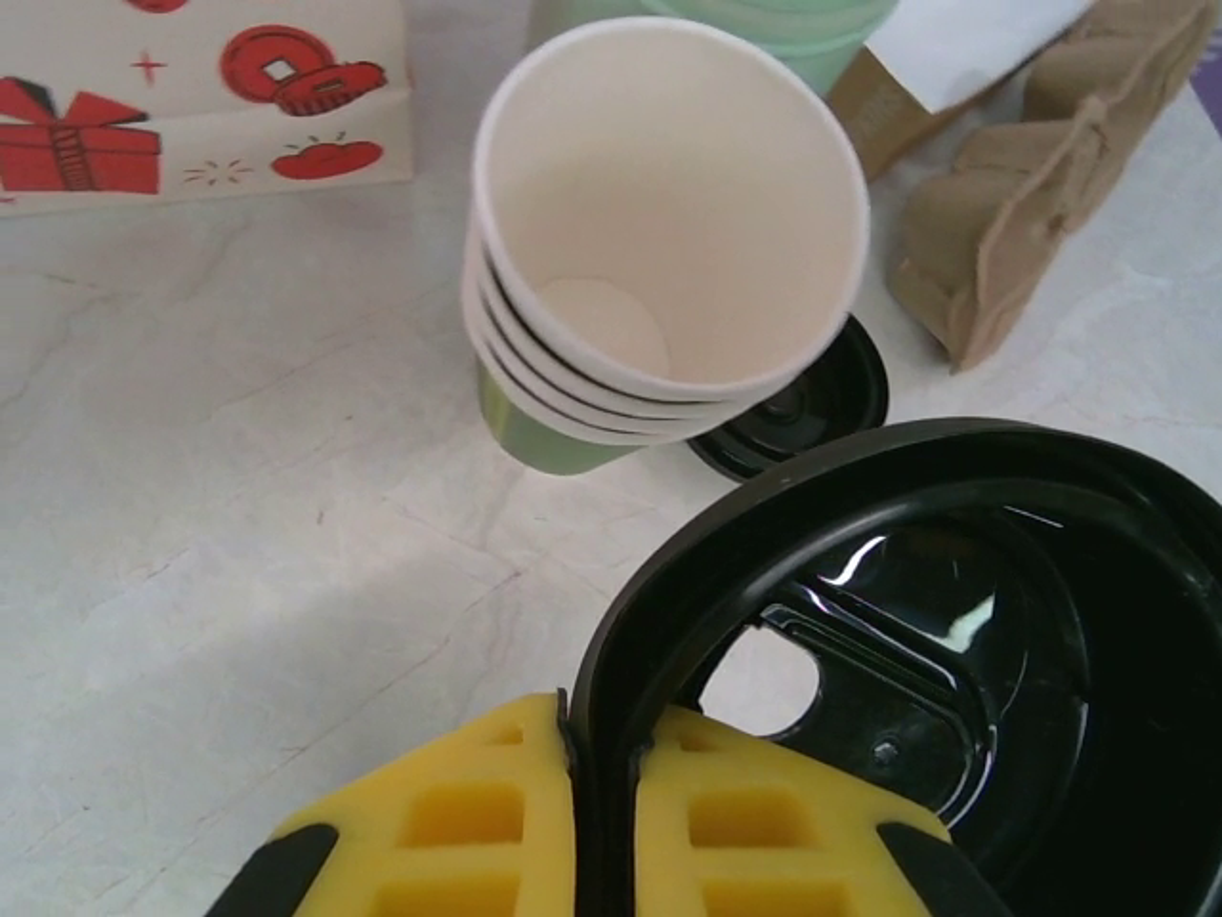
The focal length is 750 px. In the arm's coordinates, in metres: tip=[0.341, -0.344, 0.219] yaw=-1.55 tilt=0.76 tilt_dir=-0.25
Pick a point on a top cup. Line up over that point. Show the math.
Top cup: pixel (673, 205)
Spot straight below the gripper: (471, 695)
Offset right in the picture ~ 0.040 m
Offset up in the picture ~ 0.133 m
Picture right, in the arm's axes = (cos(yaw), sin(yaw)) = (cos(-1.55), sin(-1.55)) = (0.021, -1.000)
Picture up, in the arm's axes = (-sin(yaw), cos(yaw)) = (1.000, 0.021)
Move = offset right * picture right + offset up * picture up = 0.040 * (0.021, -1.000) + 0.133 * (1.000, 0.021) = (0.134, -0.037) m
Goal = tip + move = (0.341, -0.344) + (0.134, -0.037) = (0.475, -0.381) m
Distance to move = sqrt(0.134**2 + (-0.037)**2) = 0.139 m
Lined up before the move (within 0.02 m)? 0.139 >= 0.02, so no
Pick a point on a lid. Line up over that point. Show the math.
Lid: pixel (837, 400)
Spot straight below the gripper: (471, 695)
Offset right in the picture ~ 0.141 m
Offset up in the picture ~ 0.115 m
Picture right, in the arm's axes = (cos(yaw), sin(yaw)) = (cos(-1.55), sin(-1.55)) = (0.021, -1.000)
Picture up, in the arm's axes = (-sin(yaw), cos(yaw)) = (1.000, 0.021)
Move = offset right * picture right + offset up * picture up = 0.141 * (0.021, -1.000) + 0.115 * (1.000, 0.021) = (0.118, -0.139) m
Goal = tip + move = (0.341, -0.344) + (0.118, -0.139) = (0.459, -0.483) m
Distance to move = sqrt(0.118**2 + (-0.139)**2) = 0.182 m
Lined up before the move (within 0.02 m)? 0.182 >= 0.02, so no
